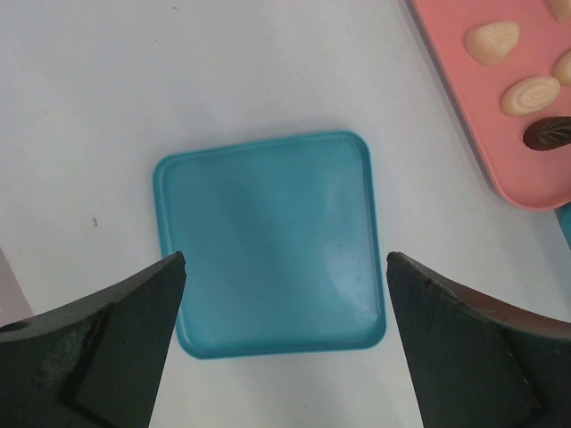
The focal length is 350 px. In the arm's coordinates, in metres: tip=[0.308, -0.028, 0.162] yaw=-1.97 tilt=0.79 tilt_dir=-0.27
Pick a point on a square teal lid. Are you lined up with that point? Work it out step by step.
Square teal lid: at (270, 220)
Spot straight below the gripper: (310, 219)
Gap right in the picture ~ -0.035 m
Gap up in the picture ~ 0.000 m
Picture right, in the arm's axes = (cos(yaw), sin(yaw)) = (cos(-1.97), sin(-1.97)) = (-0.389, -0.921)
Picture up, in the arm's axes = (-sin(yaw), cos(yaw)) = (0.921, -0.389)
Move = gap right * picture right + gap up * picture up = -0.035 * (-0.389, -0.921) + 0.000 * (0.921, -0.389) = (0.014, 0.032) m
Target = tip + move = (0.308, -0.028) + (0.014, 0.032) = (0.322, 0.004) m
Length of the move = sqrt(0.014**2 + 0.032**2) = 0.035 m
Lined up (within 0.02 m)? 0.035 >= 0.02, so no
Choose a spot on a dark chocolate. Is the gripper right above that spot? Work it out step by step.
Dark chocolate: at (550, 133)
Spot straight below the gripper: (310, 219)
Gap right in the picture ~ 0.181 m
Gap up in the picture ~ 0.068 m
Picture right, in the arm's axes = (cos(yaw), sin(yaw)) = (cos(-1.97), sin(-1.97)) = (-0.389, -0.921)
Picture up, in the arm's axes = (-sin(yaw), cos(yaw)) = (0.921, -0.389)
Move = gap right * picture right + gap up * picture up = 0.181 * (-0.389, -0.921) + 0.068 * (0.921, -0.389) = (-0.008, -0.193) m
Target = tip + move = (0.308, -0.028) + (-0.008, -0.193) = (0.300, -0.221) m
Length of the move = sqrt((-0.008)**2 + (-0.193)**2) = 0.193 m
Lined up (within 0.02 m)? 0.193 >= 0.02, so no
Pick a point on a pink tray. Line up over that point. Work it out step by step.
Pink tray: at (532, 178)
Spot straight below the gripper: (310, 219)
Gap right in the picture ~ 0.177 m
Gap up in the picture ~ 0.033 m
Picture right, in the arm's axes = (cos(yaw), sin(yaw)) = (cos(-1.97), sin(-1.97)) = (-0.389, -0.921)
Picture up, in the arm's axes = (-sin(yaw), cos(yaw)) = (0.921, -0.389)
Move = gap right * picture right + gap up * picture up = 0.177 * (-0.389, -0.921) + 0.033 * (0.921, -0.389) = (-0.038, -0.176) m
Target = tip + move = (0.308, -0.028) + (-0.038, -0.176) = (0.270, -0.204) m
Length of the move = sqrt((-0.038)**2 + (-0.176)**2) = 0.180 m
Lined up before moving (within 0.02 m)? 0.180 >= 0.02, so no
